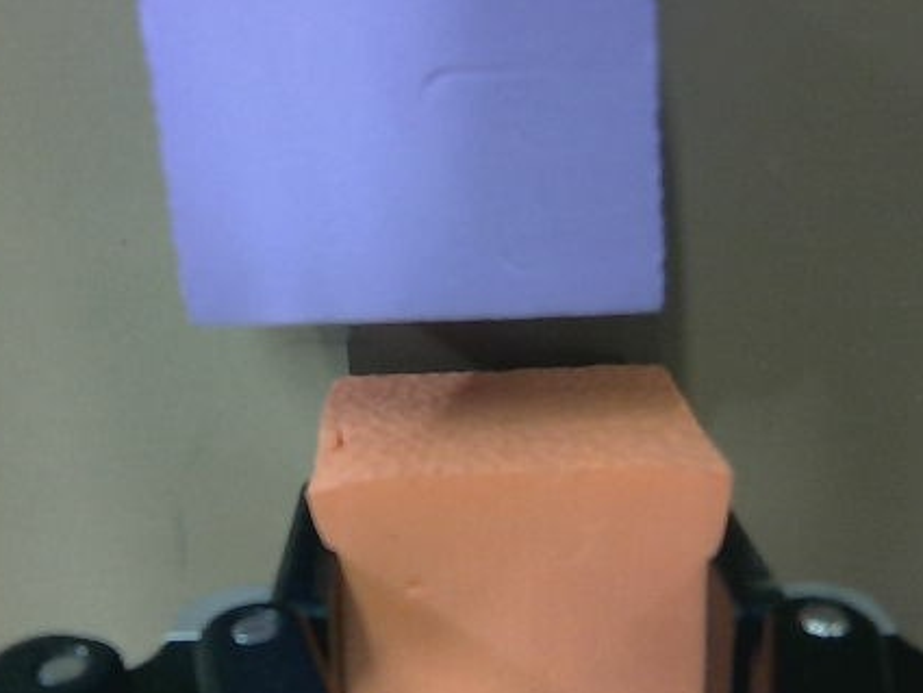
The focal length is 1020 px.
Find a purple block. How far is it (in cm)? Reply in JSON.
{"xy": [411, 55], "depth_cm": 12.1}
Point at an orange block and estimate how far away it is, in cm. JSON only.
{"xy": [520, 555], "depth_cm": 13.2}
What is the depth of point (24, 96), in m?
0.187
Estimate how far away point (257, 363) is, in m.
0.195
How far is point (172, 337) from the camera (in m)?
0.195
